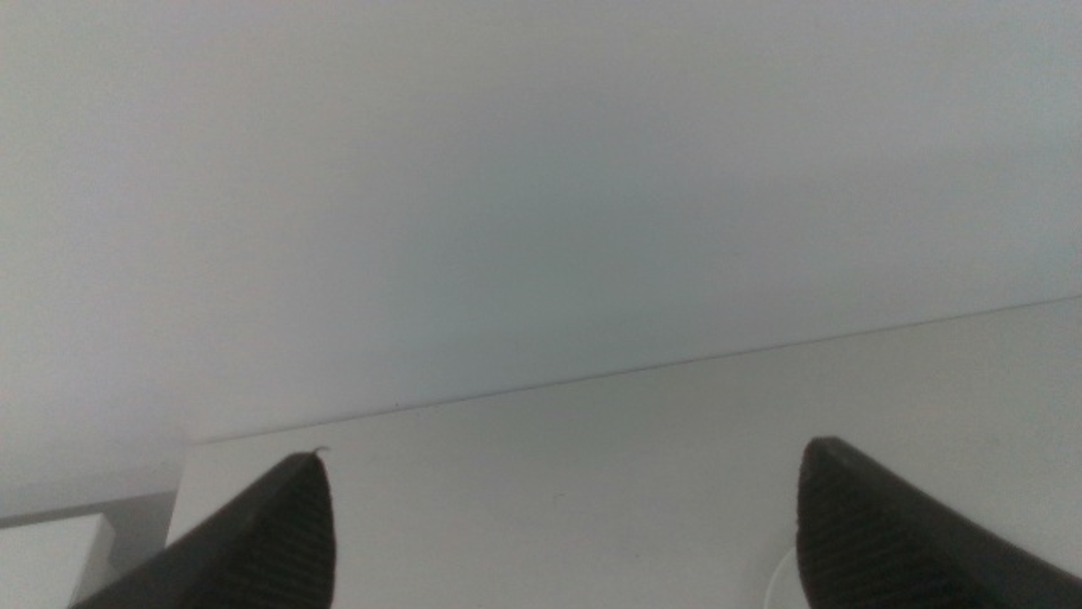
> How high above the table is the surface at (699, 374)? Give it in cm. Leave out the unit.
0.0
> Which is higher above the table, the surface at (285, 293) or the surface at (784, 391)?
surface at (285, 293)
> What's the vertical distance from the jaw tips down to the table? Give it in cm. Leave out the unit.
37.0
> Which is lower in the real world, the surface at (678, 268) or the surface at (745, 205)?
surface at (678, 268)
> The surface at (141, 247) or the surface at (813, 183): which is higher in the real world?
surface at (141, 247)
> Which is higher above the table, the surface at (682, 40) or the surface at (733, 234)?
surface at (682, 40)
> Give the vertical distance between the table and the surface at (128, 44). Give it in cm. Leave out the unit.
33.3
